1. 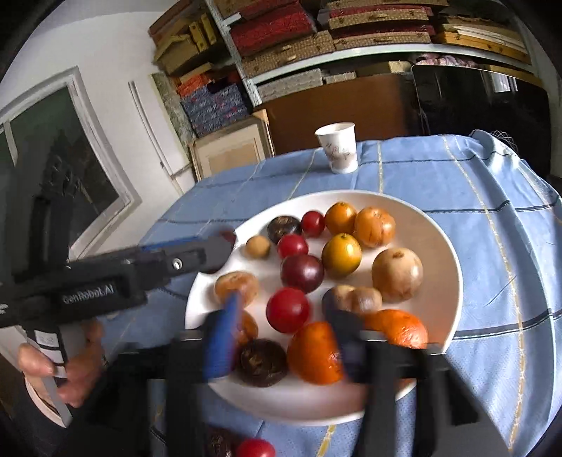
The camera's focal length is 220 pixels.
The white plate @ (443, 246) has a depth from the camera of 15 cm.
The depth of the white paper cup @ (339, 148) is 35 cm.
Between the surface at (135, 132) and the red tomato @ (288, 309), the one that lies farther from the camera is the surface at (135, 132).
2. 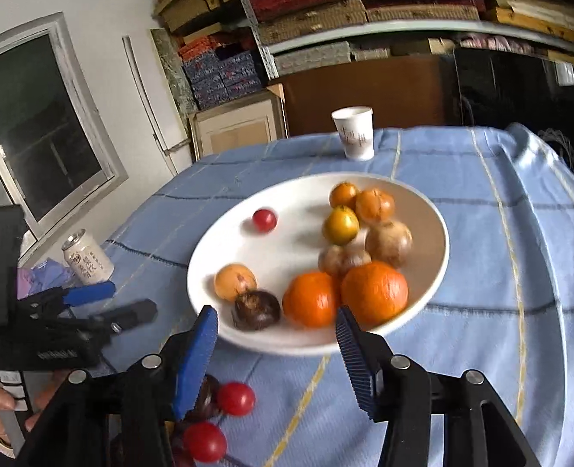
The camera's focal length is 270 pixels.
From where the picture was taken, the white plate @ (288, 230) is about 32 cm away.
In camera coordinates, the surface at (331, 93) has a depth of 115 cm.
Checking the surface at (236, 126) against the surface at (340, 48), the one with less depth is the surface at (340, 48).
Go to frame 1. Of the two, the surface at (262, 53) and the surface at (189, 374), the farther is the surface at (262, 53).
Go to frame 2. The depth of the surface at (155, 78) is 129 cm.
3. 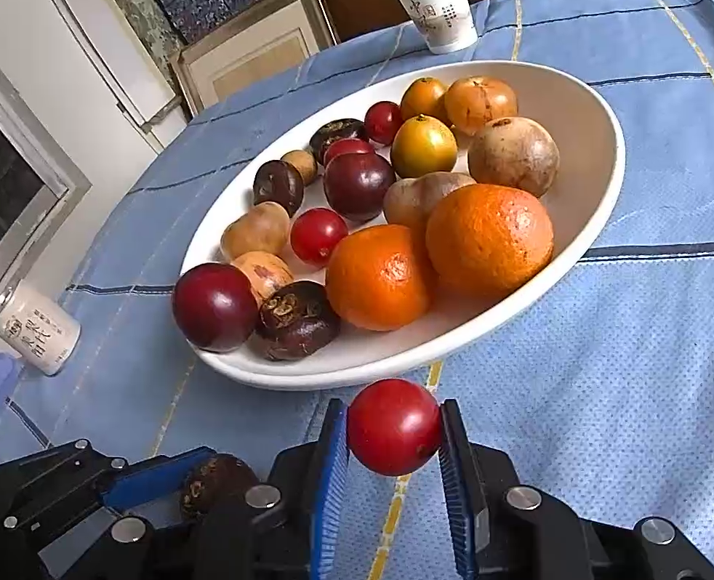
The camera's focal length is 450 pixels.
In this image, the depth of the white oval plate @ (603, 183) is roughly 16 cm.
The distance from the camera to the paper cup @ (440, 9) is 37 cm.
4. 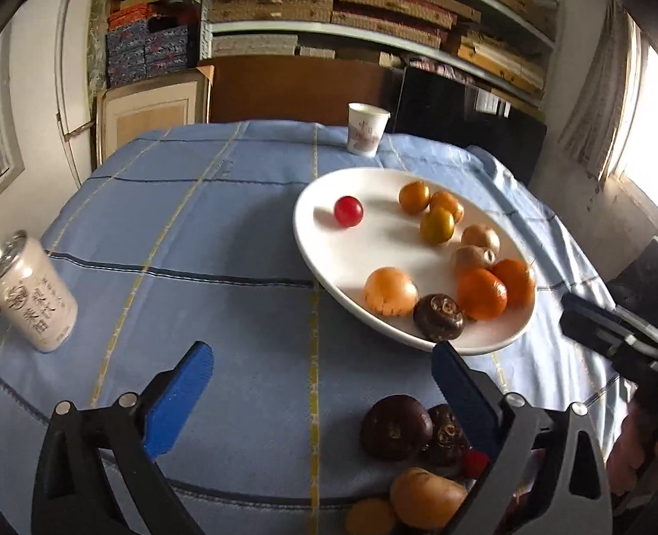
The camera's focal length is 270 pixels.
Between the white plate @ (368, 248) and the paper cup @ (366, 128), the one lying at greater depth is the paper cup.
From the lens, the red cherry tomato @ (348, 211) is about 25 cm away.
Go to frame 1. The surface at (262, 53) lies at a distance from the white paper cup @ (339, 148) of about 105 cm.
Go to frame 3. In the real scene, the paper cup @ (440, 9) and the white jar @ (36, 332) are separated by 49 cm, point to point.
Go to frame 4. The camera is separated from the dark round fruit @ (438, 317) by 18 cm.
